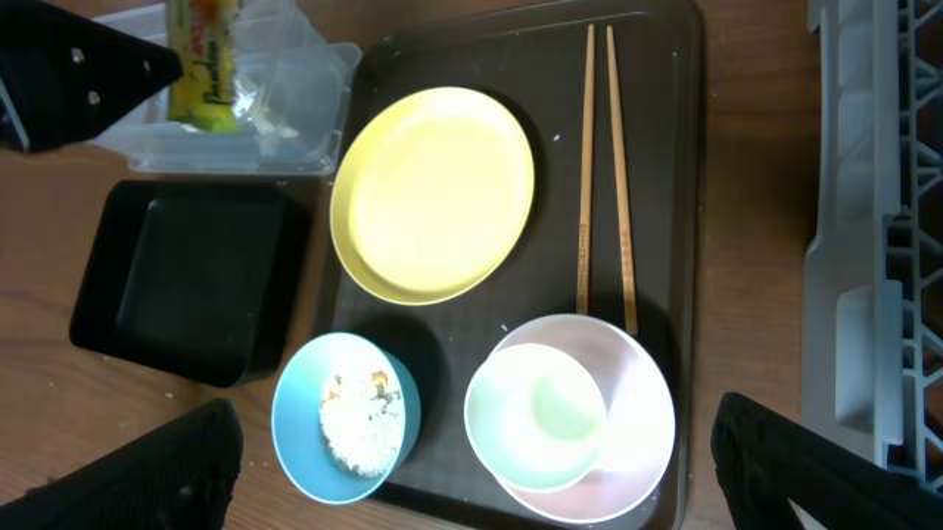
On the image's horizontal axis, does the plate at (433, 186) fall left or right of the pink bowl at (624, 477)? Left.
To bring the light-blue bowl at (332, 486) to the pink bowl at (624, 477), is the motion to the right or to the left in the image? Right.
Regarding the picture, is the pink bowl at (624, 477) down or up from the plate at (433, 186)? Down.
